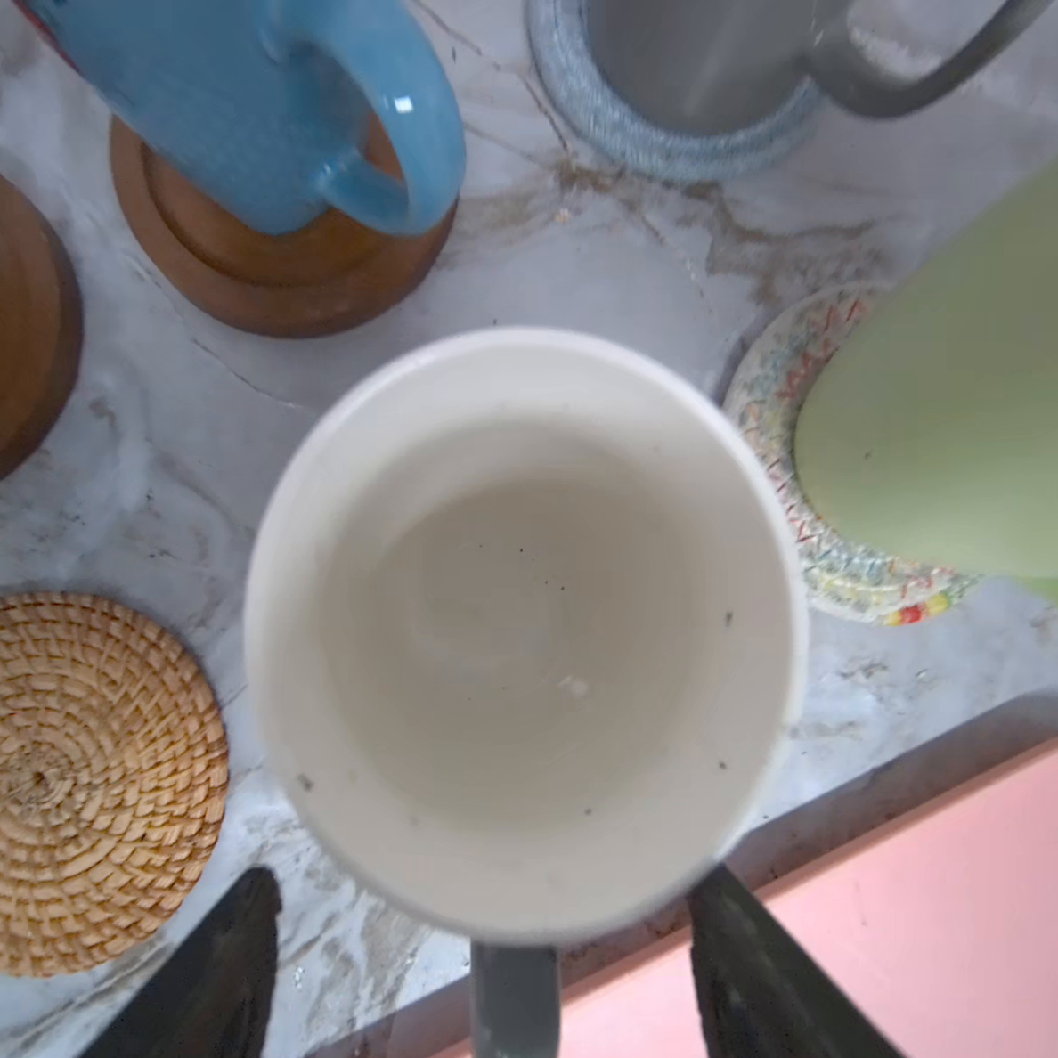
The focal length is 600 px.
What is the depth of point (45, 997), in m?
0.170
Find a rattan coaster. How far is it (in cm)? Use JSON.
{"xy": [44, 786], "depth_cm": 16.9}
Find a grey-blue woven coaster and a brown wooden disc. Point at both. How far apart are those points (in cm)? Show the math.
Grey-blue woven coaster: pixel (654, 148), depth ≈ 18.8 cm
Brown wooden disc: pixel (284, 259), depth ≈ 17.6 cm
Offset across the image ≈ 11.8 cm
Depth offset = 18.8 - 17.6 = 1.2 cm
Distance = √(offset across the image² + depth offset²) = √(11.8² + 1.2²) = 11.9 cm
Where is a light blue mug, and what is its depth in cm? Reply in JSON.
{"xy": [229, 101], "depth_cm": 11.6}
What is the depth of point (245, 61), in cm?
10.7
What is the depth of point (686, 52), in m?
0.163
